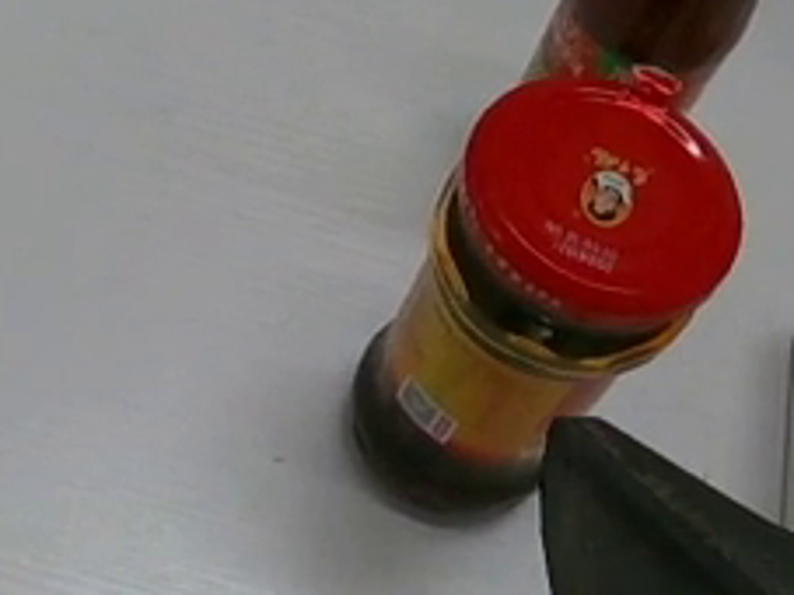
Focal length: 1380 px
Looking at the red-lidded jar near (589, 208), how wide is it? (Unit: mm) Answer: 58 mm, roughly.
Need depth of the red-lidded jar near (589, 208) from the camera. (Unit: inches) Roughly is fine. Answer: It's 12 in away.
